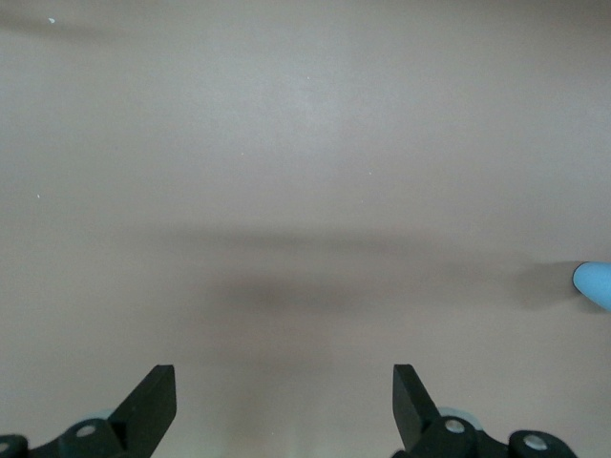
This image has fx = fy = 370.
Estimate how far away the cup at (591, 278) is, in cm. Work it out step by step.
Physical span: about 6.5 cm
Endpoints: (591, 261), (591, 301)
Apparent span = 301 - 261 = 40 px
Distance = focal length * physical span / apparent span = 370 * 6.5 / 40 = 60.1 cm
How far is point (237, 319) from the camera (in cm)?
60.7
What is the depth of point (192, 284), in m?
0.589
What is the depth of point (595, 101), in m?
0.551
